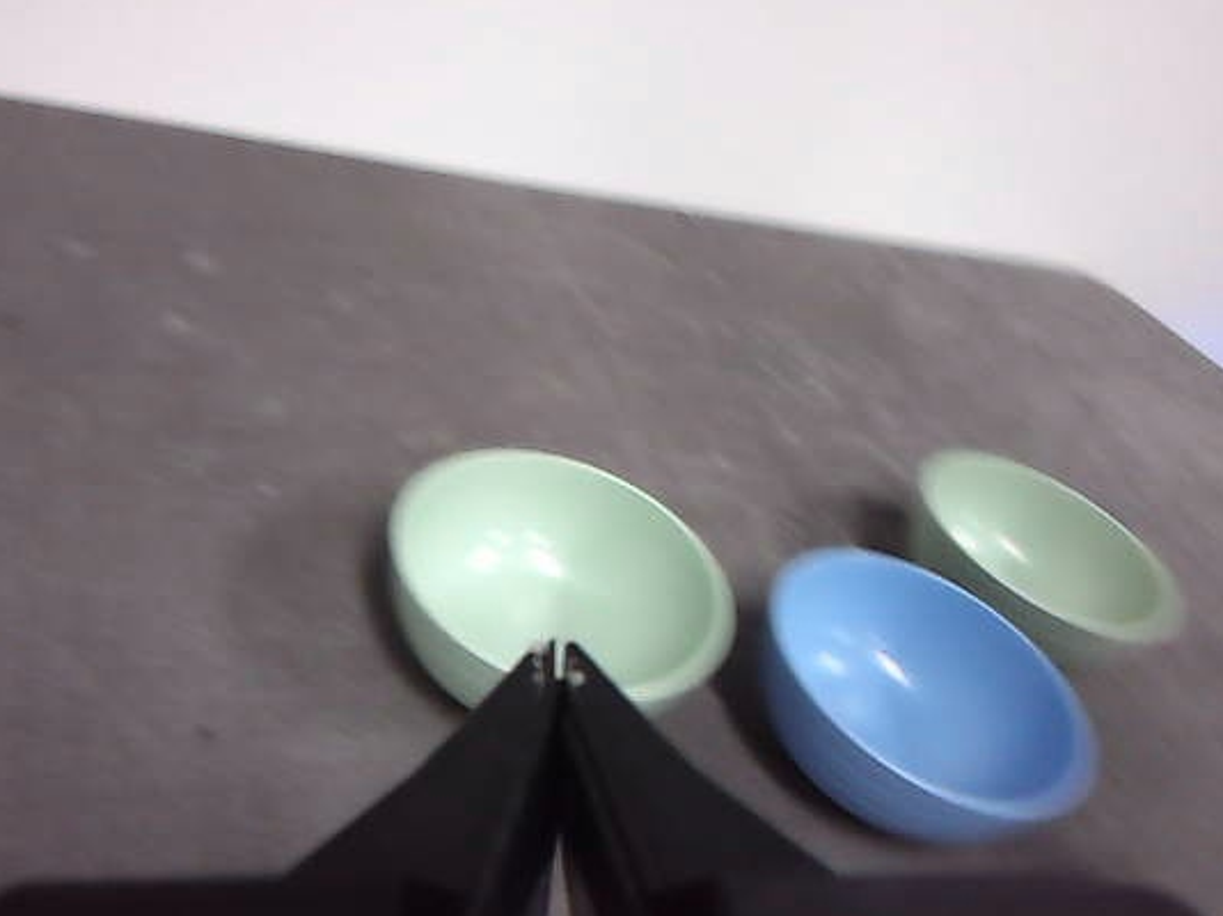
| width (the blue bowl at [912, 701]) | 13.4 centimetres. |
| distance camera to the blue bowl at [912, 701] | 47.8 centimetres. |
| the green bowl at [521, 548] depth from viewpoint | 46.2 centimetres. |
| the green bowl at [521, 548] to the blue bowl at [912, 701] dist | 19.3 centimetres. |
